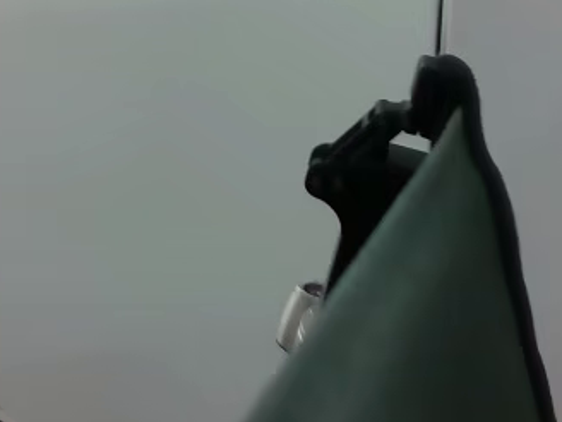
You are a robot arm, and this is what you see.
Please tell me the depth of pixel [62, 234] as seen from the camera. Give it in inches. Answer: Approx. 30.1 inches.
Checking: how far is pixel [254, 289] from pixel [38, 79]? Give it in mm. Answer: Approx. 228 millimetres.
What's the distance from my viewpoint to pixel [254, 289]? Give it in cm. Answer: Approx. 75.9 centimetres.
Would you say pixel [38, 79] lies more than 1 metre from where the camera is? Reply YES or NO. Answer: NO.
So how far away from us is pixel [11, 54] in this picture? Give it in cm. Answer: Approx. 78.7 centimetres.
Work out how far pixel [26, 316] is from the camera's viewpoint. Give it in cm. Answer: Approx. 75.5 centimetres.
